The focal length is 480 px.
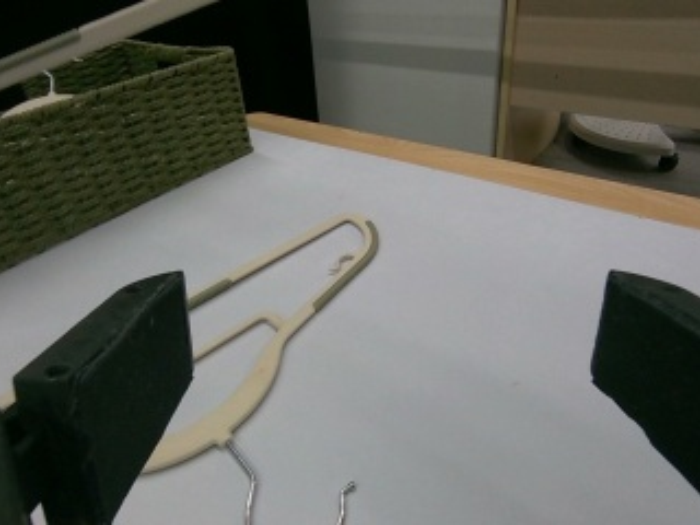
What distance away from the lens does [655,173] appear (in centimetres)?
165.3

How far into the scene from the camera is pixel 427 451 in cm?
24.0

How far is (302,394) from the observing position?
0.909 ft

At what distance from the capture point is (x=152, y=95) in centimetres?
47.4

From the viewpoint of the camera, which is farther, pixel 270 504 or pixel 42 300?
pixel 42 300

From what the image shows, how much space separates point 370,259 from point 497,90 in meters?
1.275

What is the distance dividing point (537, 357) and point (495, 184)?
0.225 meters

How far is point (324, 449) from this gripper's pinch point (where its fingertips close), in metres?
0.163

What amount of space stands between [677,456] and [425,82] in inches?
64.49

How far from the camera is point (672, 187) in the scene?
1574mm

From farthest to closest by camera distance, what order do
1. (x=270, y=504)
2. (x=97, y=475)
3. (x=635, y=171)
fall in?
1. (x=635, y=171)
2. (x=270, y=504)
3. (x=97, y=475)

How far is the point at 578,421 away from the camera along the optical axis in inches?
9.63

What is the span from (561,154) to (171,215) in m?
1.736

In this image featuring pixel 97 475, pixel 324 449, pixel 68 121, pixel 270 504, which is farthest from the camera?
pixel 68 121

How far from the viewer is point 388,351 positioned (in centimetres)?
29.8

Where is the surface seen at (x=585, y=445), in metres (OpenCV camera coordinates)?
(0.116, 0.090, 0.234)

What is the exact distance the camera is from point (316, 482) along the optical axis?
0.232 meters

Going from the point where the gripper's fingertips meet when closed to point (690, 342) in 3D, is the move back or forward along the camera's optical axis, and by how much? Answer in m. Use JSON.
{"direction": "back", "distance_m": 0.041}

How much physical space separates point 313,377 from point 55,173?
0.319 m

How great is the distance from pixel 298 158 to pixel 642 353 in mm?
513

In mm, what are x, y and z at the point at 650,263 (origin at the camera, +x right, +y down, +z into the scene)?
(216, 1, 340)

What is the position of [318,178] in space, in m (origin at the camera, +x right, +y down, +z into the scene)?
(-0.034, -0.091, 0.513)

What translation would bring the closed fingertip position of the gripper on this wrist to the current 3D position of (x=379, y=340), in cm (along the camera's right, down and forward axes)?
(1.0, 4.4, 19.5)

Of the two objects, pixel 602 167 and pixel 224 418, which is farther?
pixel 602 167

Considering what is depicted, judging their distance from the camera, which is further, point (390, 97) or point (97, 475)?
point (390, 97)

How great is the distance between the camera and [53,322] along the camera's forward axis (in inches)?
13.94

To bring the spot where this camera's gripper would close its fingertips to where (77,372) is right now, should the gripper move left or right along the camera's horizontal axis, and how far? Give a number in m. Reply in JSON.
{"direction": "left", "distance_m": 0.044}
